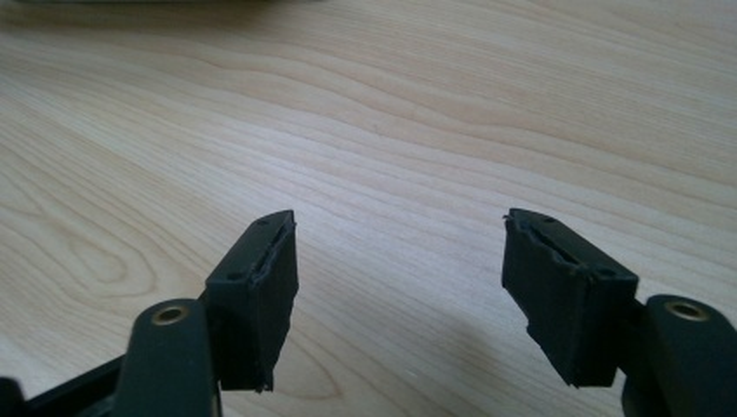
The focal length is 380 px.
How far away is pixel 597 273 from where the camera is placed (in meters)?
0.067

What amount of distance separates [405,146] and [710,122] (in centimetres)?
13.0

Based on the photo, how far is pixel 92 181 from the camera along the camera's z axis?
0.537 feet

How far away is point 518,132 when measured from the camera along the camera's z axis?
0.164m

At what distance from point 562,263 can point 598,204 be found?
0.085 m

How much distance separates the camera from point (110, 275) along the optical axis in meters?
0.138

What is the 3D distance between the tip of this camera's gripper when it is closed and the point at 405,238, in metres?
0.028

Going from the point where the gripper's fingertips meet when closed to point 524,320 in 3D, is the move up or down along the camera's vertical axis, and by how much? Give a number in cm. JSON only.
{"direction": "down", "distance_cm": 3.0}

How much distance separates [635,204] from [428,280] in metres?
0.085

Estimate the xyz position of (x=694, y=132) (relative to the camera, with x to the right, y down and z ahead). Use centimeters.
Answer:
(13.8, -3.2, 15.8)

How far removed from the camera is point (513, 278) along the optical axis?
93mm

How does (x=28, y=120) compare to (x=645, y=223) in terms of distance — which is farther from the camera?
(x=28, y=120)

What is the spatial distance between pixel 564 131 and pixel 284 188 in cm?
12.2

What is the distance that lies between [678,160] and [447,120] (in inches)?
3.68

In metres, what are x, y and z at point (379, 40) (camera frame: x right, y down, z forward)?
(0.007, -0.091, 0.205)

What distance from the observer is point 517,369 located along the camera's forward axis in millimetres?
113

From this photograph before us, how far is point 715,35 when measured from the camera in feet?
0.624

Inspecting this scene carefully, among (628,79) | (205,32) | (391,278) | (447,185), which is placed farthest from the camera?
(205,32)

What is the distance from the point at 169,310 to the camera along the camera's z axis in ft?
0.214

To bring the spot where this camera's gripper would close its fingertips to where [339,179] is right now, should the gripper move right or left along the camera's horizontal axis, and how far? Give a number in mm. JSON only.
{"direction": "left", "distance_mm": 20}

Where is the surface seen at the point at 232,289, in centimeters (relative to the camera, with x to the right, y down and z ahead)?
(-2.4, 1.4, 6.6)

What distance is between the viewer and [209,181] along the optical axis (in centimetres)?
16.0

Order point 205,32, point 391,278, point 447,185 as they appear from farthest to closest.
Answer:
point 205,32
point 447,185
point 391,278

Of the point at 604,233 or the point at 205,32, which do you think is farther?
the point at 205,32

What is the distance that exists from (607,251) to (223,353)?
0.419 feet

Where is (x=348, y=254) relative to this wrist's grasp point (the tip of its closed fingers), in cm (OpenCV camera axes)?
(-1.6, 1.0, 2.5)

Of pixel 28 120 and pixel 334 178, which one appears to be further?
pixel 28 120
